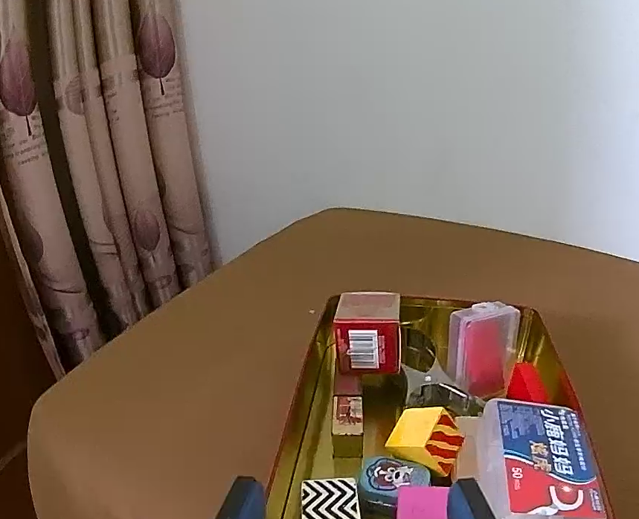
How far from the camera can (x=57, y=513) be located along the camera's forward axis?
36.5 centimetres

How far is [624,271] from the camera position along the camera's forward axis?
0.539m

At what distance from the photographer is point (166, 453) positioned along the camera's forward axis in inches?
11.93

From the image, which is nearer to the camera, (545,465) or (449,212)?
(545,465)

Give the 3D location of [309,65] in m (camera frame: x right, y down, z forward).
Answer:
(-0.022, -0.341, 0.747)

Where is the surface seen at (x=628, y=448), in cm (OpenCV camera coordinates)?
(23.1, 13.0, 26.1)

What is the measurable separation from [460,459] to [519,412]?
0.048m

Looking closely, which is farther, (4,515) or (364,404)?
(4,515)

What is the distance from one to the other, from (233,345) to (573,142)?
532 mm

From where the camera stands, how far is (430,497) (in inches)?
8.39

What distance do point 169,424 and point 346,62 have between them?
61.6cm

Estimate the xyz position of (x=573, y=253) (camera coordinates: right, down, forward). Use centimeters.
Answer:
(36.1, -2.3, 58.8)

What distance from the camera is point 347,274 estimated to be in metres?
0.551

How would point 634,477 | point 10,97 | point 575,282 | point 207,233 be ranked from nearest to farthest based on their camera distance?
point 634,477 → point 575,282 → point 10,97 → point 207,233

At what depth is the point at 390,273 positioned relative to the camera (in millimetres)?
548

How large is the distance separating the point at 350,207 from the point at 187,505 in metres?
0.624

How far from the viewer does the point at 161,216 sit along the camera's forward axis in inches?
35.67

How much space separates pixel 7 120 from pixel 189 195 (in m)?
0.426

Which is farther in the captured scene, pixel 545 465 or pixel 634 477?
pixel 634 477

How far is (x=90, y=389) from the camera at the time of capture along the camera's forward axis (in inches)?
15.06

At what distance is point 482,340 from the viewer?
31.2 centimetres

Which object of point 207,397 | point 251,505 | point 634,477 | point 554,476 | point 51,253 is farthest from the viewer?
point 51,253

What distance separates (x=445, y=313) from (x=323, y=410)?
0.132 m
